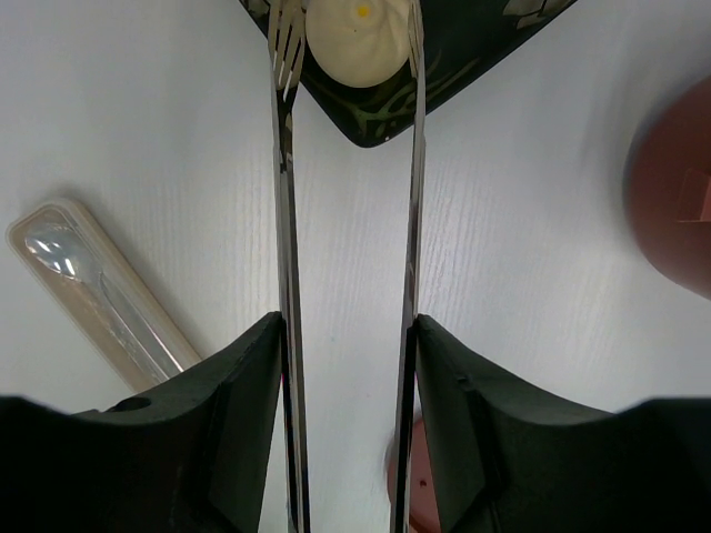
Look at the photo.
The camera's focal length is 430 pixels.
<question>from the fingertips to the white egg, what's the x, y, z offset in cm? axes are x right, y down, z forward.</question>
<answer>(0.3, -13.7, 7.4)</answer>
